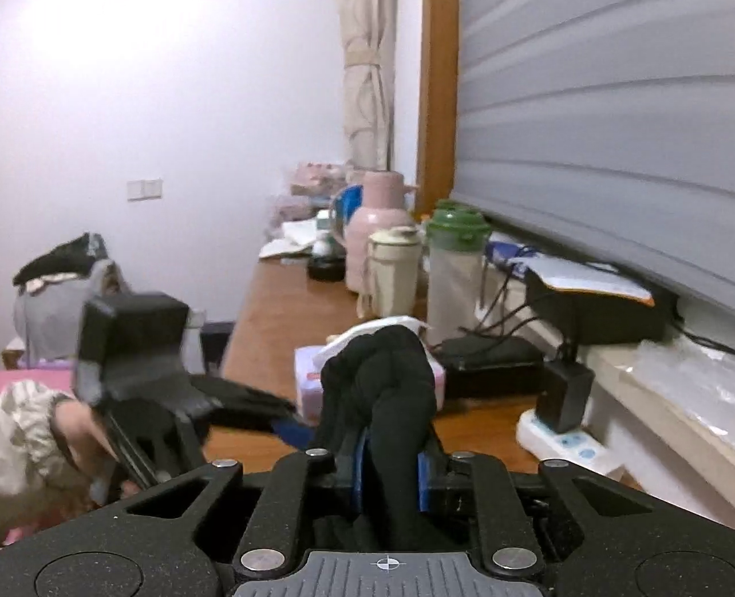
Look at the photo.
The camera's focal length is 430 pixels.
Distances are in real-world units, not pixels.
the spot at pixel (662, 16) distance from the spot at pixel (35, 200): 91.8 in
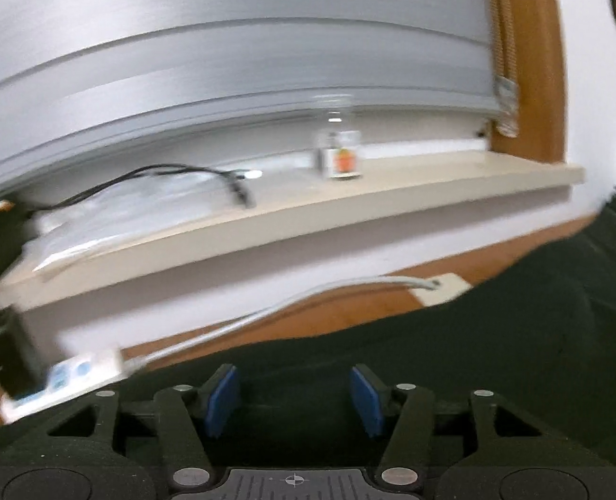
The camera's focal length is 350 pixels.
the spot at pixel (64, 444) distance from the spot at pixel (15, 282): 9.0 in
